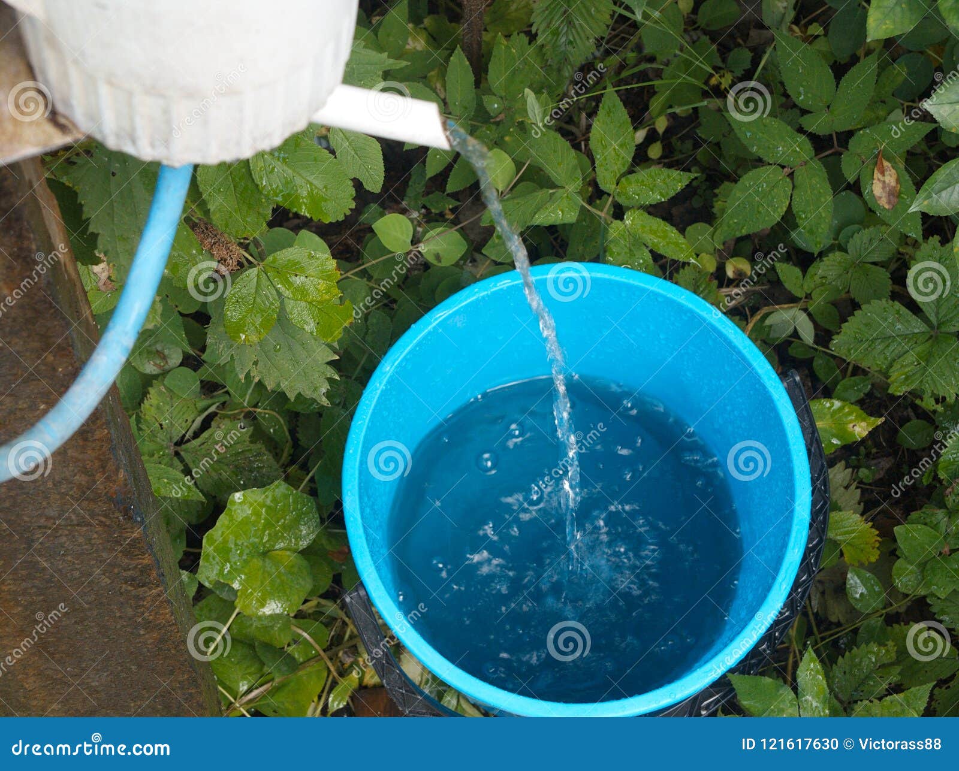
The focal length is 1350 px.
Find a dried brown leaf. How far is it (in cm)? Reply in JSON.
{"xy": [885, 183], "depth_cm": 98.0}
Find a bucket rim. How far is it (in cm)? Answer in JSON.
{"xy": [580, 708], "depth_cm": 80.5}
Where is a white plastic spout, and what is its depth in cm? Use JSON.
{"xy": [385, 114], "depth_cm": 62.9}
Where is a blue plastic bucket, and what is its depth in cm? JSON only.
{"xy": [612, 351], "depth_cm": 99.9}
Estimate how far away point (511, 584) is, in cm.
97.3
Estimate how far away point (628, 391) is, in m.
1.027
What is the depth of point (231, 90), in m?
0.567
